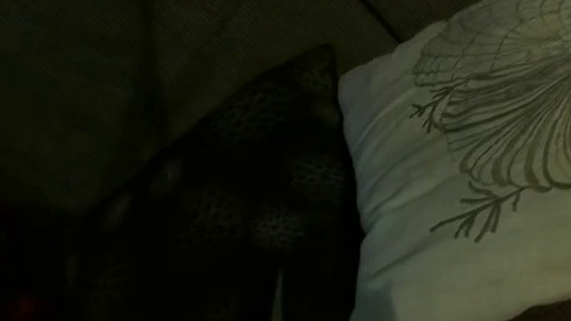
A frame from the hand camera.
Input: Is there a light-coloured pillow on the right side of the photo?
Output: Yes, there is a light-coloured pillow on the right.
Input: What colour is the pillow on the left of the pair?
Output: Black or very dark
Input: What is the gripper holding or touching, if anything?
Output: No gripper can be clearly made out in this dark photo, so I can't tell whether it is holding or touching anything.
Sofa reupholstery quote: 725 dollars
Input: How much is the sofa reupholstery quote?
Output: 725 dollars
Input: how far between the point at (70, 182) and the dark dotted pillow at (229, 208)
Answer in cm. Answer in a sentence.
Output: A straight line from the point at (70, 182) to the dark dotted pillow at (229, 208) would be 29.0 centimetres long.
